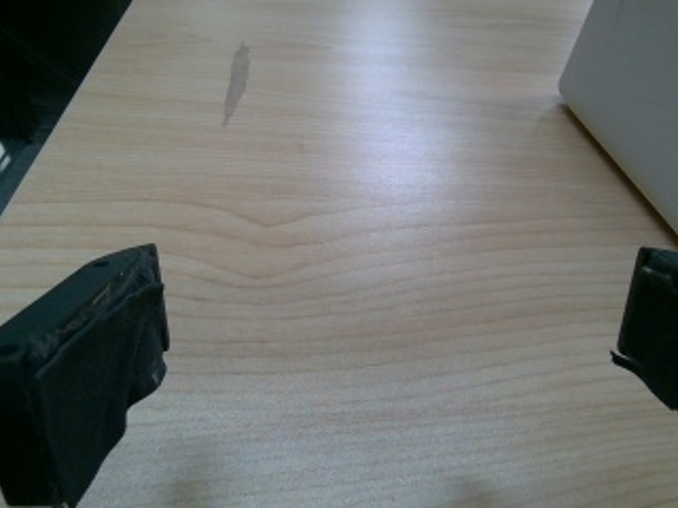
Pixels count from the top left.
The camera is separated from the spot at x=198, y=257 by 0.16 m.
Relative to the camera, the spot at x=498, y=219 sits at a depth of 0.19 m.
The distance between the lens and the spot at x=306, y=176 is 0.20 m.
Measured from the camera, the spot at x=352, y=445 is 0.12 m away.
A string stretched from the spot at x=424, y=341 to the spot at x=475, y=240 would measure 0.05 m.
The spot at x=424, y=341 sits 0.14 m from the camera.
The spot at x=475, y=240 lies at roughly 0.18 m from the camera.
